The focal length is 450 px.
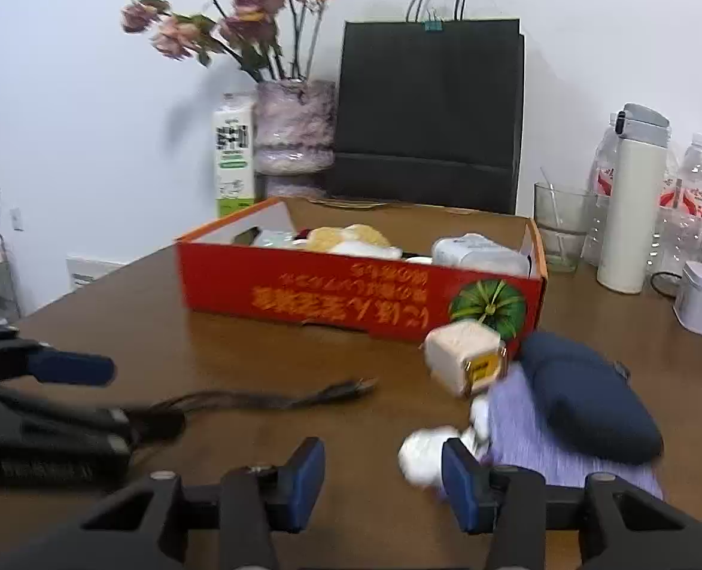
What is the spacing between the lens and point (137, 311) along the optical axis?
1.398 ft

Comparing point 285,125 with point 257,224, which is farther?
point 285,125

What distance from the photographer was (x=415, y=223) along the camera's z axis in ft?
1.778

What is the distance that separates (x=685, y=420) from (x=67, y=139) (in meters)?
1.407

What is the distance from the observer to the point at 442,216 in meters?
0.529

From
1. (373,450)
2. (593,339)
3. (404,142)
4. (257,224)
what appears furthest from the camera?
(404,142)

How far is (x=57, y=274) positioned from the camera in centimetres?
125.7

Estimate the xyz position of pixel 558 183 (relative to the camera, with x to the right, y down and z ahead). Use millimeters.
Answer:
(303, -158, 602)

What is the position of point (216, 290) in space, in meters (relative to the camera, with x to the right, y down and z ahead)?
(-0.124, 0.003, 0.399)

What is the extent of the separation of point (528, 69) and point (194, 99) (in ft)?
2.078

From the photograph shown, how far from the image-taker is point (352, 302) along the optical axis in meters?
0.357

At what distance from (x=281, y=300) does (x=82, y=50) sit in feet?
3.494

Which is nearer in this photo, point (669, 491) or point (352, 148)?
point (669, 491)

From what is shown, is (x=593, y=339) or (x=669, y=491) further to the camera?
(x=593, y=339)

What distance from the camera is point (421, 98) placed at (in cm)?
54.9

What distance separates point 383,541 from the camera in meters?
0.179

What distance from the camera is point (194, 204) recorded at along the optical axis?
906 millimetres

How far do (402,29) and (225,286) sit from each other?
1.372ft

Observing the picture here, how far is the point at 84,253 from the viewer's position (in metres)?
1.148

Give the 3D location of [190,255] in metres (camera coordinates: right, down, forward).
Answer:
(-0.148, -0.030, 0.393)

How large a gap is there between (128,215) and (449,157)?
81.6 cm

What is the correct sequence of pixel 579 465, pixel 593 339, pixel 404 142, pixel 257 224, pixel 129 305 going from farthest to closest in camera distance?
1. pixel 404 142
2. pixel 257 224
3. pixel 129 305
4. pixel 593 339
5. pixel 579 465

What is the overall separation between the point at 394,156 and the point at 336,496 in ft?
1.568
